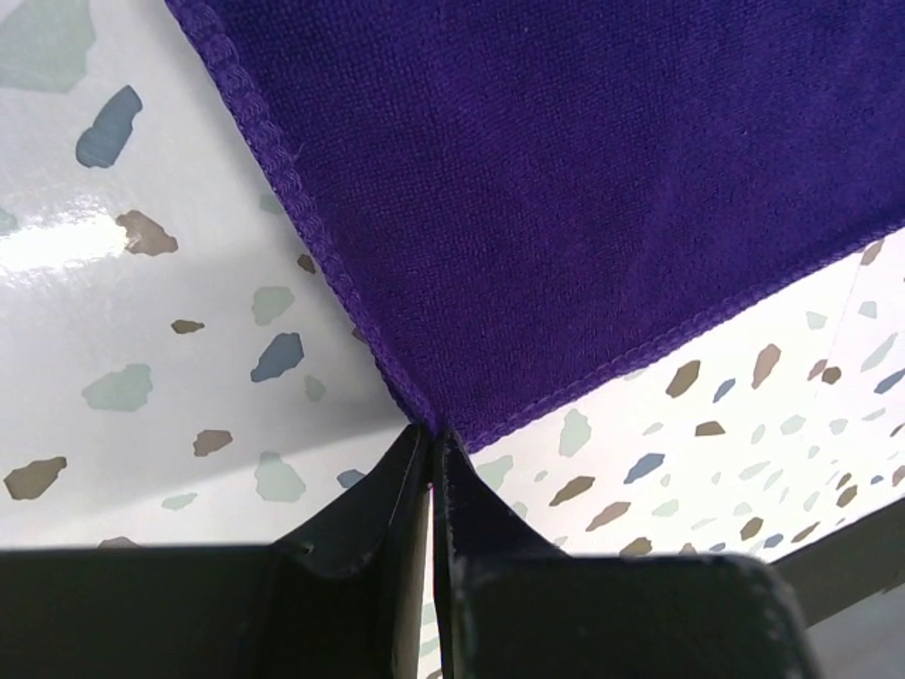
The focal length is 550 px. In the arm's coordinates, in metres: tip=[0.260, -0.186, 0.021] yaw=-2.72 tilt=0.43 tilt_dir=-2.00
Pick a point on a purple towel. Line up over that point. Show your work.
Purple towel: at (535, 191)
Spot straight below the gripper: (419, 410)
Gap right in the image ≈ 0.028 m
Gap up in the image ≈ 0.062 m
Image right, in the arm's axes = (cos(yaw), sin(yaw)) = (cos(-2.72), sin(-2.72)) = (-0.912, -0.409)
Image up, in the arm's axes = (-sin(yaw), cos(yaw)) = (0.409, -0.912)
Move = gap right × image right + gap up × image up = 0.028 × (-0.912, -0.409) + 0.062 × (0.409, -0.912) = (0.000, -0.068) m
New position = tip + move = (0.260, -0.186) + (0.000, -0.068) = (0.260, -0.254) m
Distance to move = √(0.000² + (-0.068)²) = 0.068 m
Lined up to begin with (within 0.02 m)? 0.068 ≥ 0.02, so no
